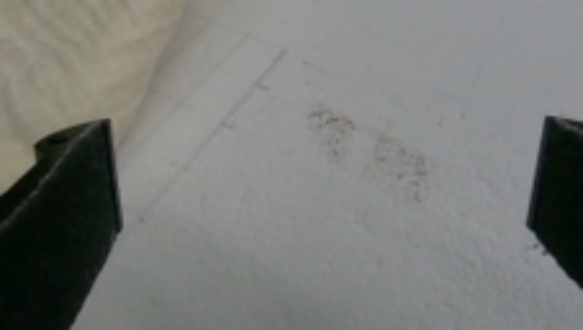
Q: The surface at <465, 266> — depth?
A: About 0.158 m
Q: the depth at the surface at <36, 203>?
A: About 0.070 m
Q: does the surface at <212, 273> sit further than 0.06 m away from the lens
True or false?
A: True
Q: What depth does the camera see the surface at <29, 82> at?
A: About 0.165 m
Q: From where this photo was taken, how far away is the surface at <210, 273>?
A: About 0.154 m
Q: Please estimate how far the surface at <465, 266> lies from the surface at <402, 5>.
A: About 0.130 m
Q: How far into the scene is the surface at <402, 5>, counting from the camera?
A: About 0.234 m
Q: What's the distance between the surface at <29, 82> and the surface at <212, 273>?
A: About 0.089 m
